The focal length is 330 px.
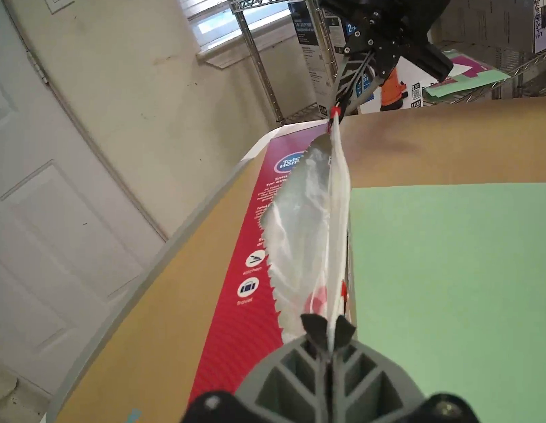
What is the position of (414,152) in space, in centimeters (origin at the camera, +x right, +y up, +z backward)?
(16.5, 7.3, -37.7)

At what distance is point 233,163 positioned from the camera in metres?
1.195

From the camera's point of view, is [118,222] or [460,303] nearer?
[460,303]

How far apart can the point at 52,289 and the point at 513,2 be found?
185.8 cm

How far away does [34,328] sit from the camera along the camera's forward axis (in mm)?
1163

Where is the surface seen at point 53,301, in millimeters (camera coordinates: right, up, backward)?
(-796, -306, -1162)

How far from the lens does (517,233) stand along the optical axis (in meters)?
0.229

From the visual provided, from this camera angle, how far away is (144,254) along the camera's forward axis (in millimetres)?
1231

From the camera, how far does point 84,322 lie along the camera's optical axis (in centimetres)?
124.6

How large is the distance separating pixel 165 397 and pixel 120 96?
37.51 inches

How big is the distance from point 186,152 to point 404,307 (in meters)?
1.012

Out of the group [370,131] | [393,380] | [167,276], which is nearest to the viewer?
[393,380]

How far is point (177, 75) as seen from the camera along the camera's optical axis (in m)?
1.017

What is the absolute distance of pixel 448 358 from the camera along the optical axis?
0.585 ft

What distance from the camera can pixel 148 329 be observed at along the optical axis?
30.4 cm

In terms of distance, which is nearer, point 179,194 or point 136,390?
point 136,390

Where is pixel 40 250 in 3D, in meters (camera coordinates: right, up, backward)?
(-0.769, -0.114, -1.080)

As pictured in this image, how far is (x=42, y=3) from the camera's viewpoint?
2.623 ft

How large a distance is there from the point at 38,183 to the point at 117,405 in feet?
3.236

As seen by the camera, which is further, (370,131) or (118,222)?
(118,222)

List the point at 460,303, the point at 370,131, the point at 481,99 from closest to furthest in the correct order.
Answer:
the point at 460,303 < the point at 370,131 < the point at 481,99

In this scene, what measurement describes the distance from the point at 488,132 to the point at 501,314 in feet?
0.847

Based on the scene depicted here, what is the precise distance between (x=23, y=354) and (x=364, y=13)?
1543 millimetres
